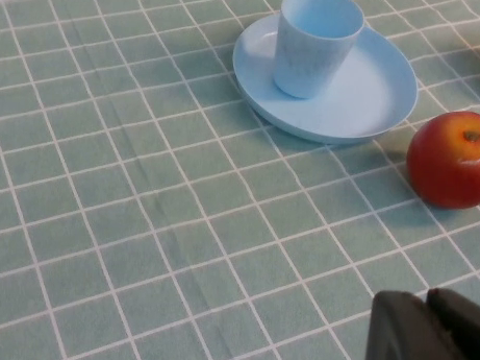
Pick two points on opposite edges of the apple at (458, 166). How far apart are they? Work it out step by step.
Actual size ≈ 8.1 cm
Edge pixels: (458, 112), (458, 208)
Apparent size = 208 − 112 = 96 px
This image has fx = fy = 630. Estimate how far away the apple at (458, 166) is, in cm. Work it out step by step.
Depth = focal length × actual size / apparent size = 630 × 8.1 / 96 = 53.2 cm
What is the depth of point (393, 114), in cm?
61.1
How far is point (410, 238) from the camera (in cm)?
53.8
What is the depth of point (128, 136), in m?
0.58
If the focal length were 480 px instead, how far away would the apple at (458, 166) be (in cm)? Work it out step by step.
Depth = focal length × actual size / apparent size = 480 × 8.1 / 96 = 40.5 cm
